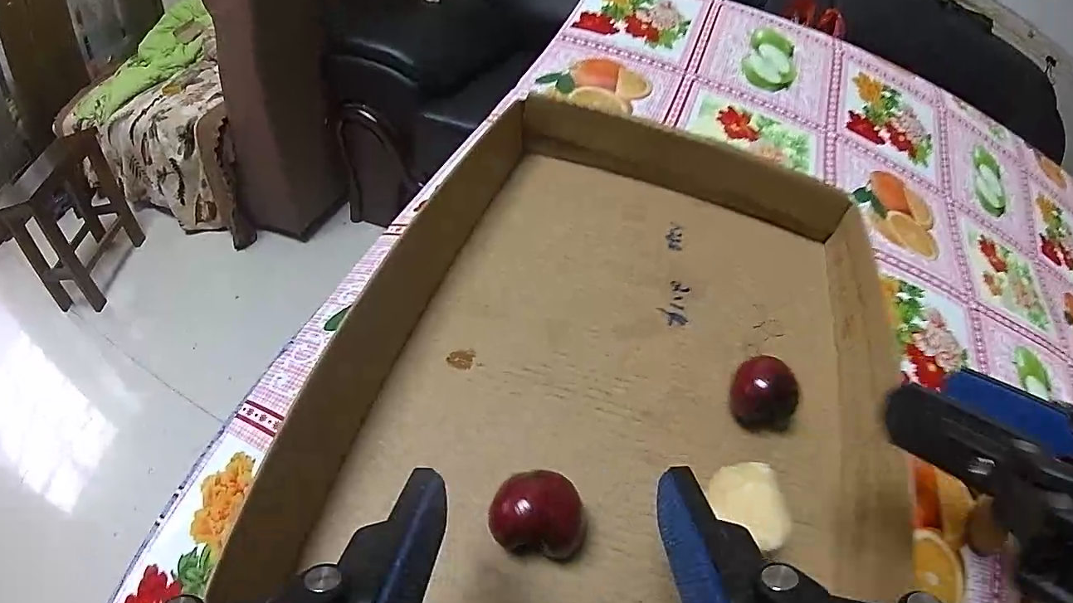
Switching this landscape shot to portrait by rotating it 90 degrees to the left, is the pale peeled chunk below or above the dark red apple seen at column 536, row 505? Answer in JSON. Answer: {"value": "above"}
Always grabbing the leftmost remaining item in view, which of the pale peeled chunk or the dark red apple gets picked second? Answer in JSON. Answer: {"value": "the pale peeled chunk"}
